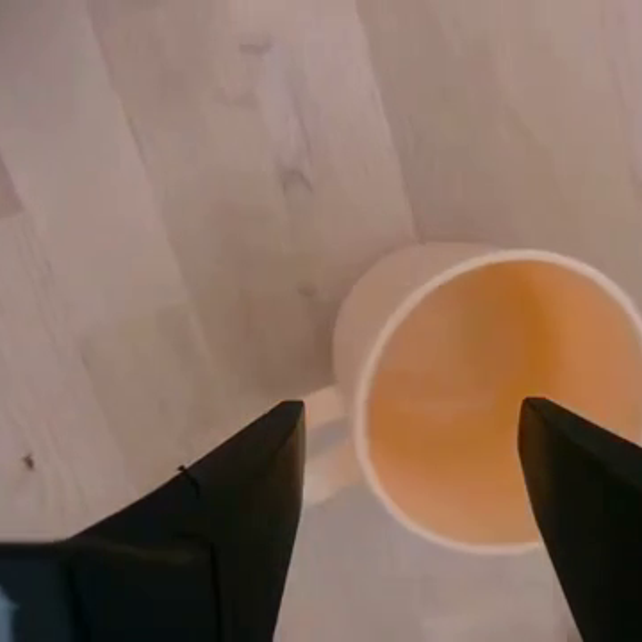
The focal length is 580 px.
Input: Lateral offset direction of the tan handled mug relative to the TCP: left or right?
Output: That's right.
Input: After going 5 cm forward, am I still short of the tan handled mug?
Output: Yes.
